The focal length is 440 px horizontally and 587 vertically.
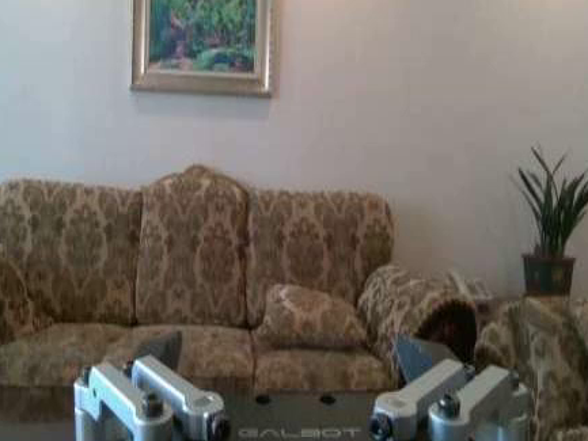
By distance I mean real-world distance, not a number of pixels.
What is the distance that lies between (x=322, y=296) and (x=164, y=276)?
76.5 cm

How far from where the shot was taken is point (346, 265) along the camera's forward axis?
7.264 ft

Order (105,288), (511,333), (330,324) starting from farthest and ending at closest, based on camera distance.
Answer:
(105,288) > (330,324) > (511,333)

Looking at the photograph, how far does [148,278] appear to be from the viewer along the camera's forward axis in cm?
209.7

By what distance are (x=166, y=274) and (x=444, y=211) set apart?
1.591 metres

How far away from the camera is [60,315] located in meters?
2.001

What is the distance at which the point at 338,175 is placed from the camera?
2544 mm

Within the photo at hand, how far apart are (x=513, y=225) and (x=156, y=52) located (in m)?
2.194

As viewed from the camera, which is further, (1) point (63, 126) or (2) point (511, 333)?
(1) point (63, 126)

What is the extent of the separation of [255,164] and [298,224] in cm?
44.0

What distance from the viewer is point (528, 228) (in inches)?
106.00

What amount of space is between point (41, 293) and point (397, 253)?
6.148ft

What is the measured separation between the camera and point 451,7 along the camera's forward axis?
2.609 metres

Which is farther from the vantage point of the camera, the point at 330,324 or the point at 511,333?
the point at 330,324

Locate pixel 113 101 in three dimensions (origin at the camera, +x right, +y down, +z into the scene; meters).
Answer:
(-1.012, -0.501, 2.385)

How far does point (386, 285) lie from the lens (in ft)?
6.522

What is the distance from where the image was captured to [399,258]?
8.466ft

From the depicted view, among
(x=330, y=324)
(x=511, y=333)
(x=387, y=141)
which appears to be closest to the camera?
(x=511, y=333)

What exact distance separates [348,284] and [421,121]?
2.969ft

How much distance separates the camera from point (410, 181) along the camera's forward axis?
2595 millimetres

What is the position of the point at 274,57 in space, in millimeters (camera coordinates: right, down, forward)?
(-112, -696, 2492)

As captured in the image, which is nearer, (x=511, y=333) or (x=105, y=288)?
(x=511, y=333)

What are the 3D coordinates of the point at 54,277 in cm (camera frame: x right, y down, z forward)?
(-113.6, 20.4, 202.1)
